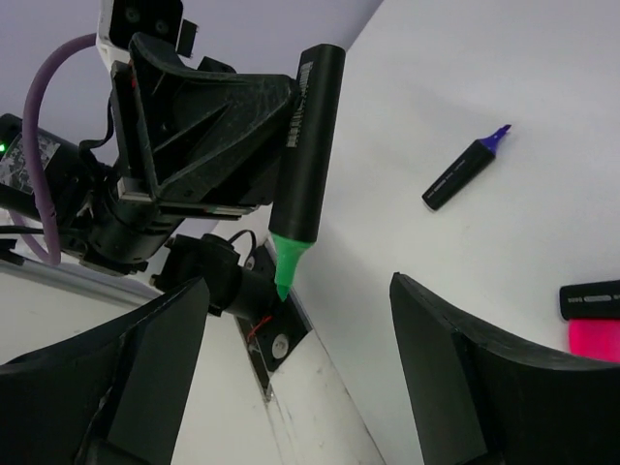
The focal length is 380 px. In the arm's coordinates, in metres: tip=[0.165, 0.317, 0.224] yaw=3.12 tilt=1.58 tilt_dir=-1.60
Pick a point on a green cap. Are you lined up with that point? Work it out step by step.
Green cap: pixel (289, 249)
Where the gripper would land, going straight down: (518, 396)
Error right in the picture ~ 0.004 m
Error up in the picture ~ 0.011 m
Picture right, in the arm's axes = (cos(yaw), sin(yaw)) = (cos(3.12), sin(3.12)) = (-1.000, 0.022)
Picture up, in the arm's axes = (-sin(yaw), cos(yaw)) = (-0.022, -1.000)
Move = error right * picture right + error up * picture up = 0.004 * (-1.000, 0.022) + 0.011 * (-0.022, -1.000) = (-0.004, -0.011) m
New position = tip + move = (0.165, 0.317) + (-0.004, -0.011) = (0.161, 0.306) m
Distance to move = sqrt((-0.004)**2 + (-0.011)**2) = 0.012 m
Lined up (within 0.02 m)? 0.012 < 0.02, so yes
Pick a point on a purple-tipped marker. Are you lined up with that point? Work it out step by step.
Purple-tipped marker: pixel (480, 152)
Where the gripper would land, going straight down: (518, 396)
Error right in the picture ~ 0.047 m, after correcting for the viewing angle (in raw pixels, the point is left of the landing spot)
Error up in the picture ~ 0.197 m
Picture right, in the arm's axes = (cos(yaw), sin(yaw)) = (cos(3.12), sin(3.12)) = (-1.000, 0.022)
Picture up, in the arm's axes = (-sin(yaw), cos(yaw)) = (-0.022, -1.000)
Move = error right * picture right + error up * picture up = 0.047 * (-1.000, 0.022) + 0.197 * (-0.022, -1.000) = (-0.051, -0.196) m
New position = tip + move = (0.165, 0.317) + (-0.051, -0.196) = (0.114, 0.121) m
Distance to move = sqrt((-0.051)**2 + (-0.196)**2) = 0.203 m
Lined up (within 0.02 m)? 0.203 >= 0.02, so no
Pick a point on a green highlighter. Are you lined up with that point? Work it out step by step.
Green highlighter: pixel (304, 164)
Where the gripper would land, going straight down: (518, 396)
Error right in the picture ~ 0.027 m, after correcting for the viewing angle (in raw pixels, the point is left of the landing spot)
Error up in the picture ~ 0.031 m
Picture right, in the arm's axes = (cos(yaw), sin(yaw)) = (cos(3.12), sin(3.12)) = (-1.000, 0.022)
Picture up, in the arm's axes = (-sin(yaw), cos(yaw)) = (-0.022, -1.000)
Move = error right * picture right + error up * picture up = 0.027 * (-1.000, 0.022) + 0.031 * (-0.022, -1.000) = (-0.028, -0.030) m
New position = tip + move = (0.165, 0.317) + (-0.028, -0.030) = (0.137, 0.287) m
Distance to move = sqrt((-0.028)**2 + (-0.030)**2) = 0.041 m
Lined up (within 0.02 m)? 0.041 >= 0.02, so no
